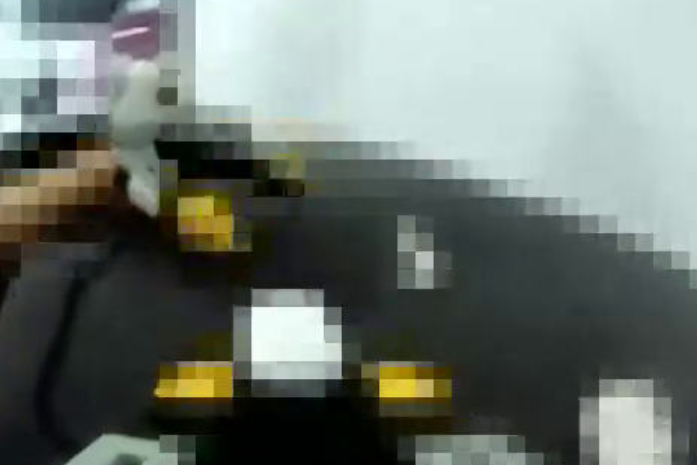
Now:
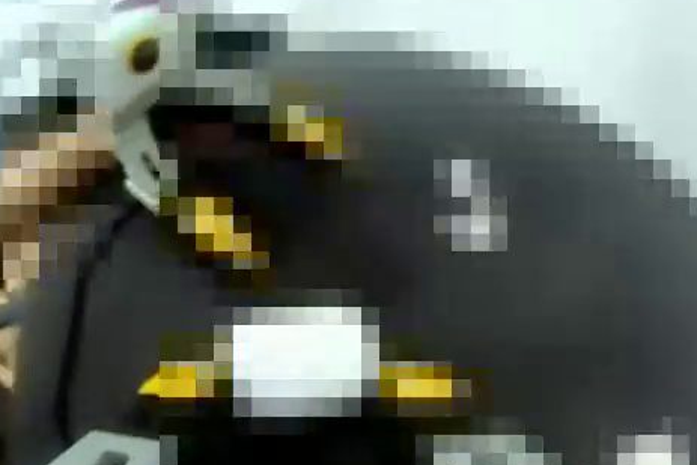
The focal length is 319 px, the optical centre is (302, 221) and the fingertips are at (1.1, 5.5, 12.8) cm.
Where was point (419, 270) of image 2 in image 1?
[378, 298]
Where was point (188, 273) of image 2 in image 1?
[177, 292]
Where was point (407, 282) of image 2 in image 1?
[371, 307]
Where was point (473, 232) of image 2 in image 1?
[422, 273]
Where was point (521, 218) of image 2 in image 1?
[468, 264]
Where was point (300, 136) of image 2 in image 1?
[281, 172]
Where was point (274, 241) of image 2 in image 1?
[258, 265]
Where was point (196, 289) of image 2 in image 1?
[186, 307]
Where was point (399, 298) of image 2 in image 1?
[366, 319]
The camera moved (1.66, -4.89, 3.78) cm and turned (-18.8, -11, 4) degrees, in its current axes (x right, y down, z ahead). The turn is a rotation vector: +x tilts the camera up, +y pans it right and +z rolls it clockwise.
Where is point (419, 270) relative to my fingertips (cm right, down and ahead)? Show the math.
Same point in image 1: (378, 298)
Lens distortion: small
Without the rotation = (378, 298) rotated by (18.8, 11, -4) degrees = (446, 185)
Shift in y = 185 − 270 = -85 px
Pixels from centre = 185 − 221 = -36 px
Depth = (focal length × move down − pixels from centre × move ahead) / shift = (319 × (-4.89) − (-36) × 3.78) / (-85) = (-1559.91 − (-136.08)) / (-85) = -1423.83 / (-85) = 16.8 cm
Right of the camera ≈ 6.5 cm
Down from the camera ≈ 2.7 cm
Offset = (right, down, depth) − fingertips = (6.5, 2.7, 16.8) − (1.1, 5.5, 12.8) = (5.4, -2.8, 4.0) cm
Would closing now pinch that exact spot? no
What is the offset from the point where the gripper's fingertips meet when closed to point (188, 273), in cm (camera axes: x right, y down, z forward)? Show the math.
Same point in image 1: (177, 292)
Lens distortion: small
Without the rotation = (177, 292) rotated by (18.8, 11, -4) degrees = (247, 191)
Shift in y = 191 − 273 = -82 px
Pixels from centre = 191 − 221 = -30 px
Depth = (focal length × move down − pixels from centre × move ahead) / shift = (319 × (-4.89) − (-30) × 3.78) / (-82) = (-1559.91 − (-113.4)) / (-82) = -1446.51 / (-82) = 17.6 cm
Right of the camera ≈ -6.6 cm
Down from the camera ≈ 3.0 cm
Offset = (right, down, depth) − fingertips = (-6.6, 3.0, 17.6) − (1.1, 5.5, 12.8) = (-7.7, -2.5, 4.8) cm
Would closing now pinch that exact spot? no
